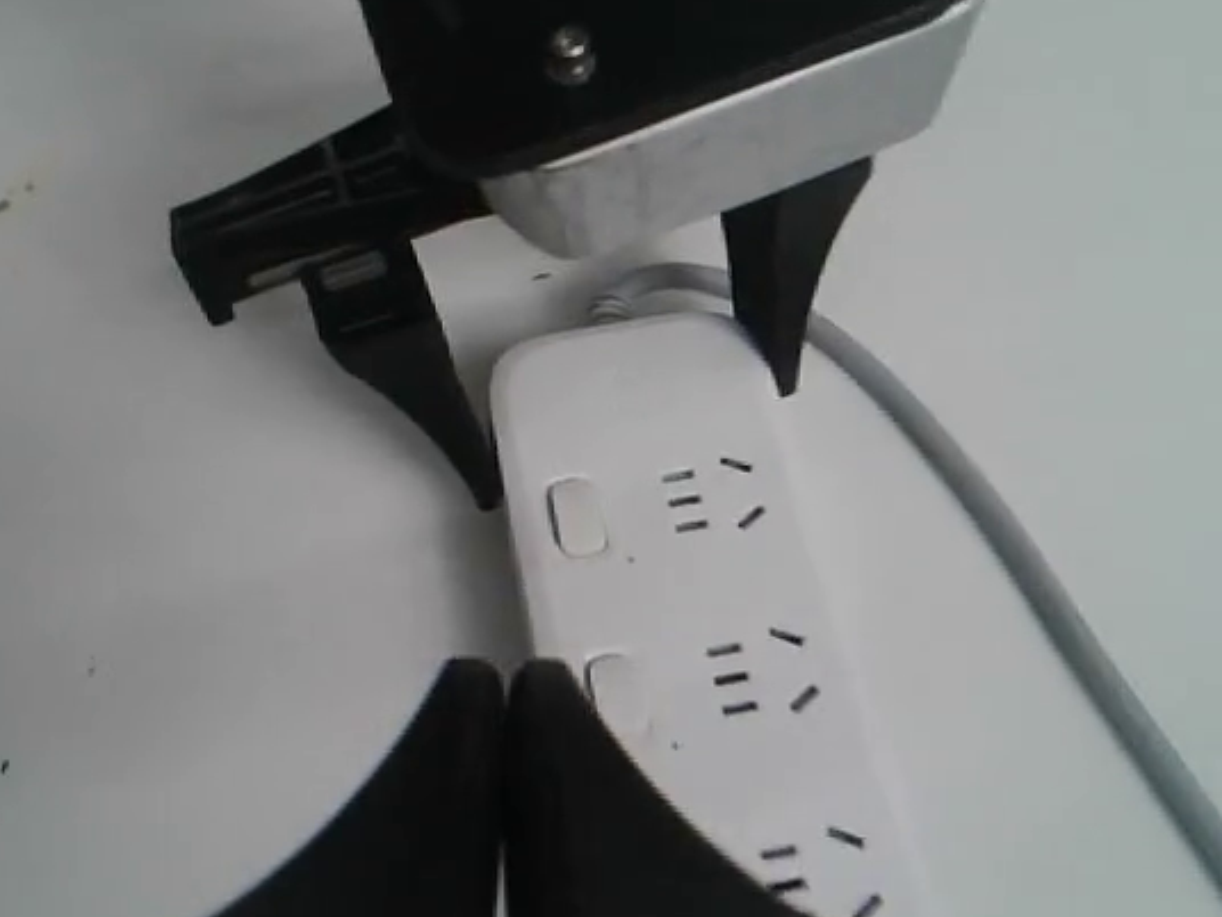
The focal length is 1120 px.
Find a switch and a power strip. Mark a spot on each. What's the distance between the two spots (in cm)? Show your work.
Switch: at (575, 514), depth: about 25.8 cm
Power strip: at (671, 587), depth: about 25.2 cm
Difference across the image: about 2.6 cm
Depth difference = 25.8 - 25.2 = 0.6 cm
Total distance = sqrt(difference across the image^2 + depth difference^2) = sqrt(2.6^2 + 0.6^2) = 2.7 cm
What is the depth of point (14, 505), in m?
0.297
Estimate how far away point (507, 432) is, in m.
0.268
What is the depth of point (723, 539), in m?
0.256
